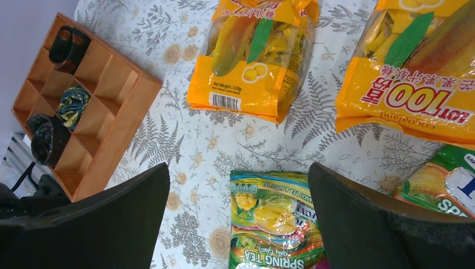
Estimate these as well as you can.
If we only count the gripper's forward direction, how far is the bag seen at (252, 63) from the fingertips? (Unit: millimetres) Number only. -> 168
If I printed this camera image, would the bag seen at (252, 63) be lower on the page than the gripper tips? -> Nope.
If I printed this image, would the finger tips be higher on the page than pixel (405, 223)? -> Yep.
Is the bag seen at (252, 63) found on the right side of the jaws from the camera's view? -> Yep.
